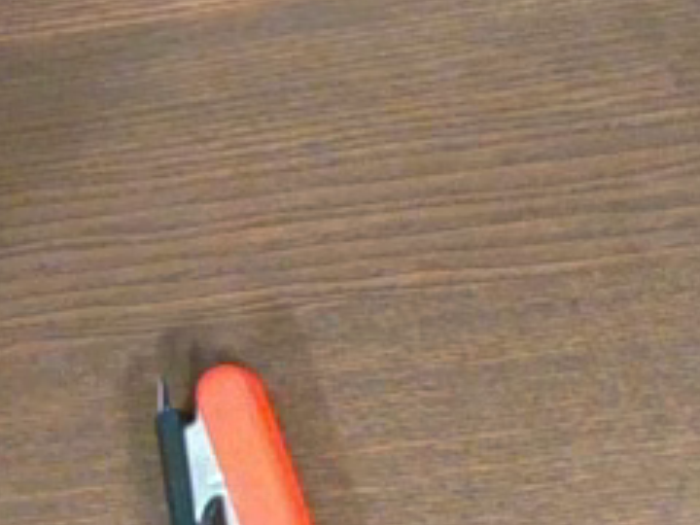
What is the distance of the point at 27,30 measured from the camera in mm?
330

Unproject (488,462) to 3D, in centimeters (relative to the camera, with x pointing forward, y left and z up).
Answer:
(27.6, -4.0, -5.8)

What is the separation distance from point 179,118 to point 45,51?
0.06m

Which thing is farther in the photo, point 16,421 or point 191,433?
point 16,421

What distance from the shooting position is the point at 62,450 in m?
0.30

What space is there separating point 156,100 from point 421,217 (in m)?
0.10

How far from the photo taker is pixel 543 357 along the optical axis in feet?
0.92

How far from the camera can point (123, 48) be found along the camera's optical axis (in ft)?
1.06

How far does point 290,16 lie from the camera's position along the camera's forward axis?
31.5 cm

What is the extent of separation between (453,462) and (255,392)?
61 mm

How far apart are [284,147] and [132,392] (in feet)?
0.30

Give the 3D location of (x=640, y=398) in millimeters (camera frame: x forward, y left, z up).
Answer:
(272, -84, -39)

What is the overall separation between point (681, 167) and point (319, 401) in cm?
13.0

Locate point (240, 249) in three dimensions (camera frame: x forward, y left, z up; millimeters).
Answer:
(301, 34, 4)

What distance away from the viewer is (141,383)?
0.30 meters

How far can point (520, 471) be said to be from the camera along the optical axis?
273 mm

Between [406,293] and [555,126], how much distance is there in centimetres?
7.0

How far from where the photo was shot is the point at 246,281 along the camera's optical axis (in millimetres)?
299

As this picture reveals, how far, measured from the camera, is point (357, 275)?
0.29 m

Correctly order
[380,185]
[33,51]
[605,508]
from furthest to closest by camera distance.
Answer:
[33,51] → [380,185] → [605,508]

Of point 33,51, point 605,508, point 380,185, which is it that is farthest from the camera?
point 33,51

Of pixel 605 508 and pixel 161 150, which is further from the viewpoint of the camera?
pixel 161 150

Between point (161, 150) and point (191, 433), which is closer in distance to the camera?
point (191, 433)
